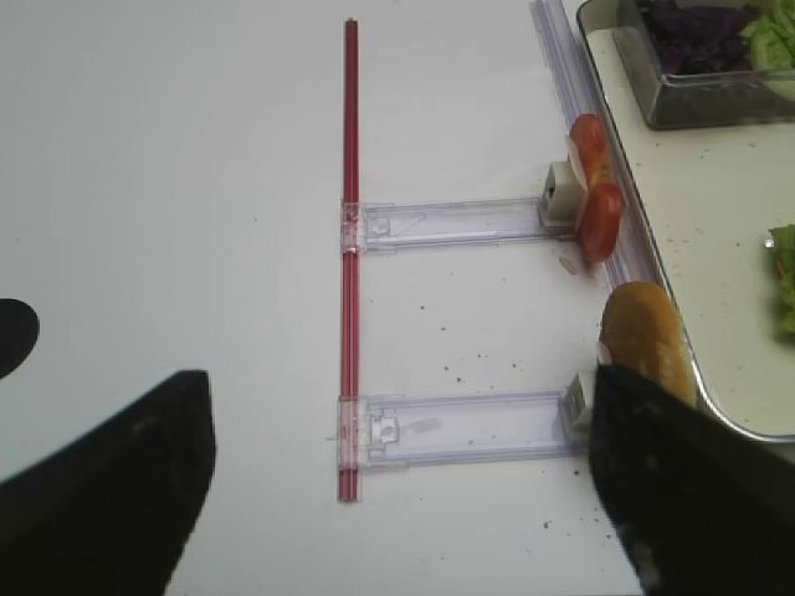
Operator: From the image, estimate how long the tomato slice at (600, 222) really is. (in millimeters) No need to be exact. Write numbers in words.
Robot: forty-eight millimetres
Operator: camera to the tomato slice at (600, 222) distance pls
(in millimeters) No need to be exact. Write numbers in words.
Robot: three hundred forty-three millimetres
